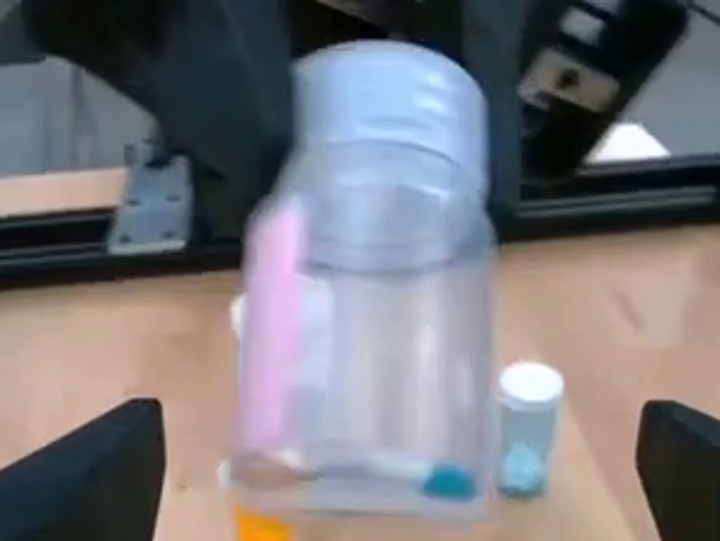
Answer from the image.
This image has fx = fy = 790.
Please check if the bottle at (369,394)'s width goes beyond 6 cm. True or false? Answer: False
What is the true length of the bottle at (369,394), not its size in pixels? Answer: around 6.3 cm
